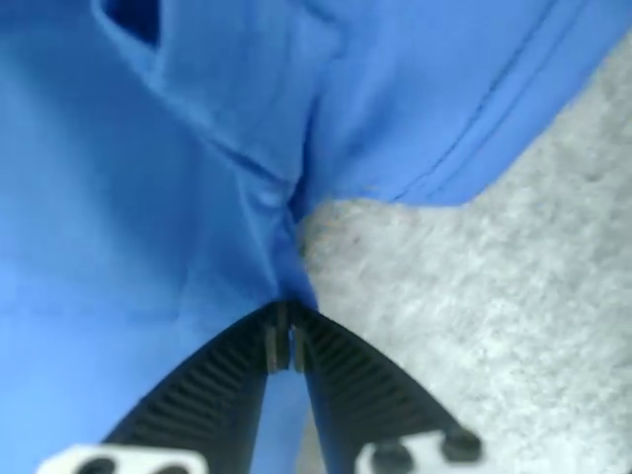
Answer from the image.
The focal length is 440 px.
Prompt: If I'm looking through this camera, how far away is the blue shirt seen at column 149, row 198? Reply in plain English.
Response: The range from the camera to the blue shirt seen at column 149, row 198 is 112 millimeters.

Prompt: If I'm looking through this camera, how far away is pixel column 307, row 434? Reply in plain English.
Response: The range from the camera to pixel column 307, row 434 is 150 millimeters.

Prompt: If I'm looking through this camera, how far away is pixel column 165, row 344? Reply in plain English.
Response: The range from the camera to pixel column 165, row 344 is 133 millimeters.

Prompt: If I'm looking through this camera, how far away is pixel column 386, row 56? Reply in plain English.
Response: The range from the camera to pixel column 386, row 56 is 96 millimeters.

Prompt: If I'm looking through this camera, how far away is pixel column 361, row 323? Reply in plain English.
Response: The range from the camera to pixel column 361, row 323 is 140 millimeters.

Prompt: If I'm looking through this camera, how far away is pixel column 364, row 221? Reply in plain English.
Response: The range from the camera to pixel column 364, row 221 is 125 millimeters.

